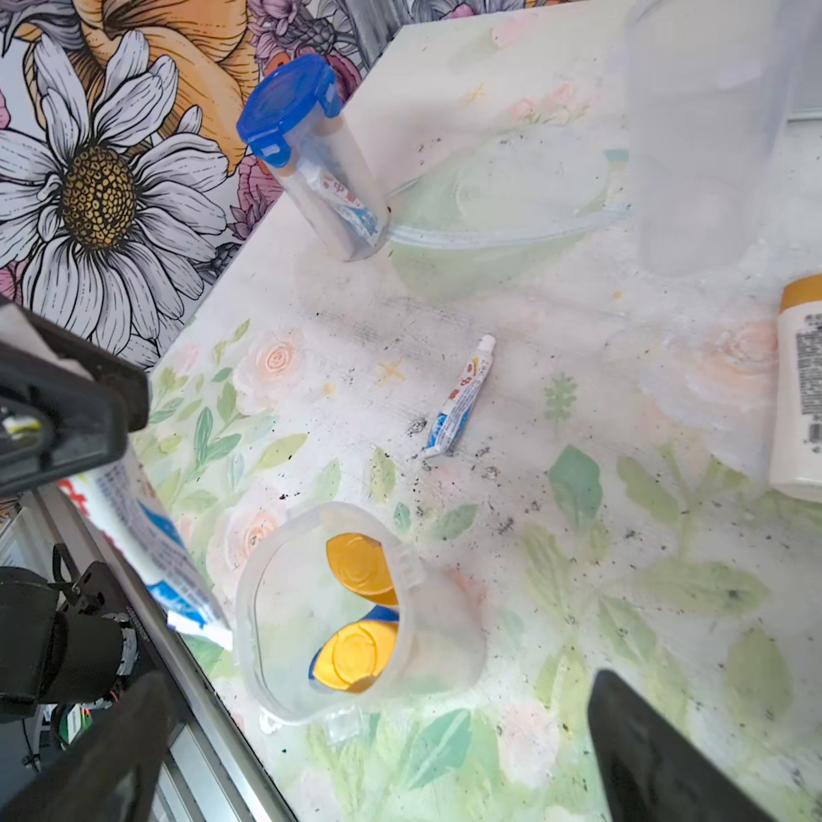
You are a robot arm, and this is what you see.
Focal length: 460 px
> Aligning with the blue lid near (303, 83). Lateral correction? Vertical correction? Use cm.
Left by 5.9cm; up by 15.1cm
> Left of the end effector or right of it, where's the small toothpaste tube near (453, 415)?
Right
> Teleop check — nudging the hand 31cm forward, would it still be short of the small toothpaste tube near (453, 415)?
No
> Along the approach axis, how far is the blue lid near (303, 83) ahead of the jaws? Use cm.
36.5cm
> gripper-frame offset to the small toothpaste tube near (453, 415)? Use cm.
Right by 5.4cm; down by 5.2cm; forward by 23.9cm
